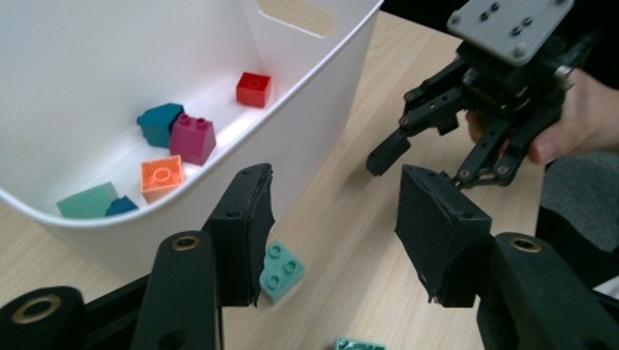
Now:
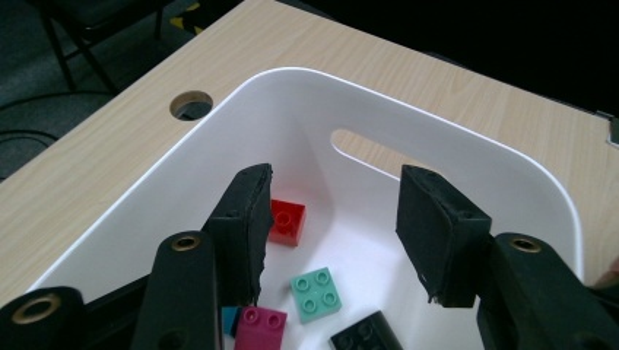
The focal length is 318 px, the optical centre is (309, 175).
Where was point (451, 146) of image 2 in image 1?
out of view
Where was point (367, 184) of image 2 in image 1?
[284, 44]
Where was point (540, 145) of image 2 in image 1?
hidden
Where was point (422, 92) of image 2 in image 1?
hidden
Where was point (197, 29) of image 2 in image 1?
hidden
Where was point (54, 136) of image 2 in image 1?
hidden
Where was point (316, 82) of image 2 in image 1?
out of view
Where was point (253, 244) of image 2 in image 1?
on the gripper
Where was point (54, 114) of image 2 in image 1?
hidden
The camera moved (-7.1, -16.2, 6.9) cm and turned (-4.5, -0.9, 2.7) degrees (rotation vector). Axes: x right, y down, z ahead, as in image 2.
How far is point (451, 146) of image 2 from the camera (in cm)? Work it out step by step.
Match in image 1: out of view, so can't triangulate
Estimated depth ≈ 17.8 cm
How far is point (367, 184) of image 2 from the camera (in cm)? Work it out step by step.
Match in image 1: (284, 44)
Lens distortion: small
Corrected for the turn = (284, 44) rotated by (4.5, 0.9, -2.7) degrees = (281, 15)
Parallax in y = 15 - 184 = -169 px
Pixels from centre = 15 - 175 = -160 px
Depth = (focal length · move down - pixels from centre · move ahead) / parallax = (318 · (-16.2) - (-160) · 6.9) / (-169) = (-5151.6 - (-1104)) / (-169) = -4047.6 / (-169) = 24.0 cm
